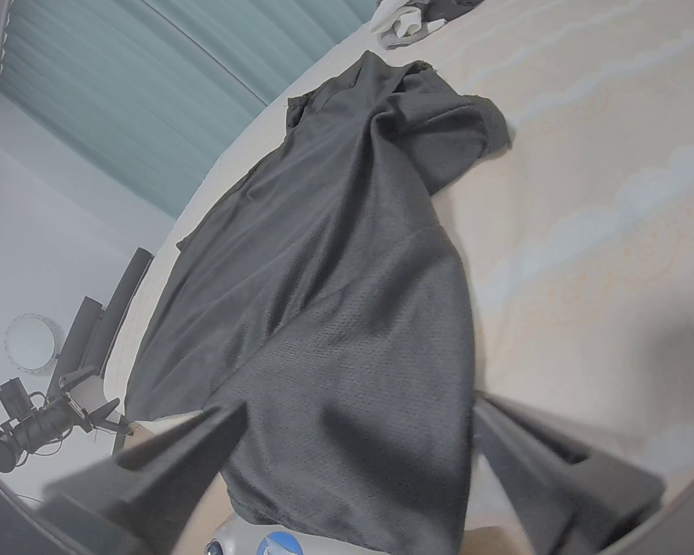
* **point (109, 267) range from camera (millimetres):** 1833
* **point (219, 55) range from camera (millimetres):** 1155
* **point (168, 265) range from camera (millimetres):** 633
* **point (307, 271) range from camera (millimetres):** 151
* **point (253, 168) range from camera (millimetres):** 401
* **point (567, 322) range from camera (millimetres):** 65
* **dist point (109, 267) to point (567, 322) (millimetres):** 2812
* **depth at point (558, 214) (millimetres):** 80
